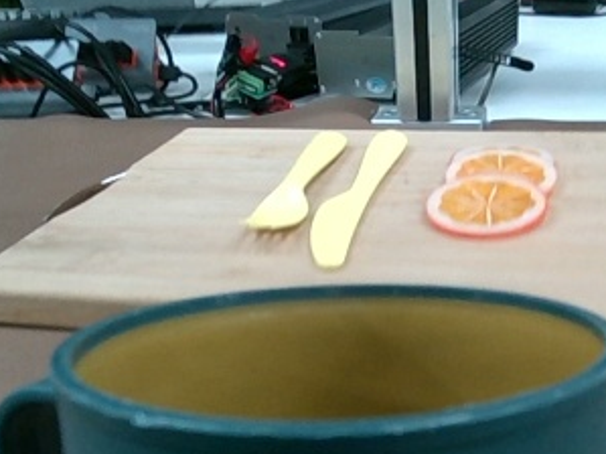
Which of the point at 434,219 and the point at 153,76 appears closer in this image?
the point at 434,219

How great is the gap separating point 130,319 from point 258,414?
0.095 ft

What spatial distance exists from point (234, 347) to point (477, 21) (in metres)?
0.630

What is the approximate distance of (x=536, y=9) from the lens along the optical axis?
106.8cm

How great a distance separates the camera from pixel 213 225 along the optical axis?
38.9cm

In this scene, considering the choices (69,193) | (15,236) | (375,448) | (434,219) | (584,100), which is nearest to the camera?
(375,448)

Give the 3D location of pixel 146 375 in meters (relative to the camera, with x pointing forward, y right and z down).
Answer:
(0.131, -0.025, 0.025)

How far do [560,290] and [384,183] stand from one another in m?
0.145

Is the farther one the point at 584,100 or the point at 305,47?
the point at 305,47

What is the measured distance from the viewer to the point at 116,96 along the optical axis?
0.741 m

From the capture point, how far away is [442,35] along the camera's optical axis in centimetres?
53.0

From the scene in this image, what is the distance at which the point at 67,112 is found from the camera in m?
0.725

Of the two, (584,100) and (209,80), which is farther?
(209,80)

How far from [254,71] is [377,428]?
645 millimetres

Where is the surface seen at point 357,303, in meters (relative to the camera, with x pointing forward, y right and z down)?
(0.152, 0.011, 0.015)

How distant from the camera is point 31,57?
72.0cm

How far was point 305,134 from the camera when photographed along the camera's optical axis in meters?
0.521

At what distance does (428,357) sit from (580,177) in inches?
11.44

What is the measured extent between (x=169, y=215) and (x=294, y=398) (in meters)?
0.275

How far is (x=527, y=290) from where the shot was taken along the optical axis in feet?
0.975

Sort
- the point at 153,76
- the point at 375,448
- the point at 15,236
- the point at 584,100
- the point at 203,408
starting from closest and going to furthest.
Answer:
the point at 375,448, the point at 203,408, the point at 15,236, the point at 584,100, the point at 153,76

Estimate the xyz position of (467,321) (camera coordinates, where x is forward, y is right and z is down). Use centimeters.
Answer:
(14.5, 3.1, 1.8)

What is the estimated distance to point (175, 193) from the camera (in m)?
0.438
